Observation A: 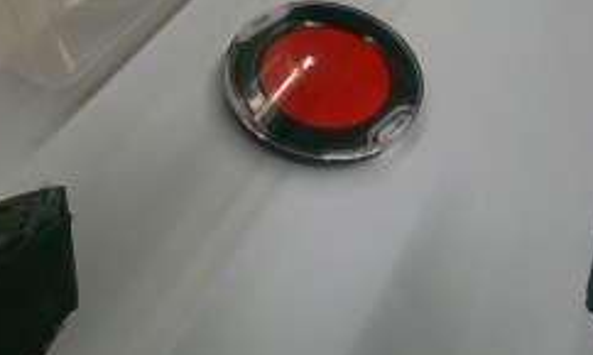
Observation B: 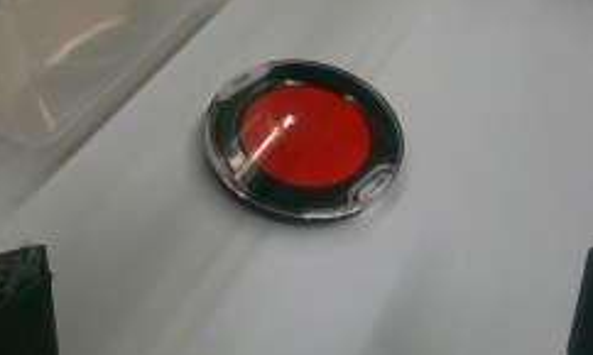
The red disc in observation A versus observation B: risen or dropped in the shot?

risen

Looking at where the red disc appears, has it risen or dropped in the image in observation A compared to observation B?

risen

